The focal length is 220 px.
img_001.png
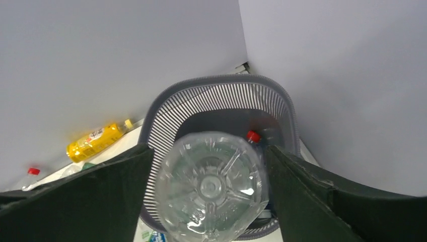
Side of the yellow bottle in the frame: left.
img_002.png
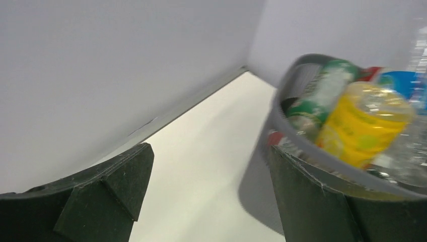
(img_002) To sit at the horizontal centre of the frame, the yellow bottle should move left.
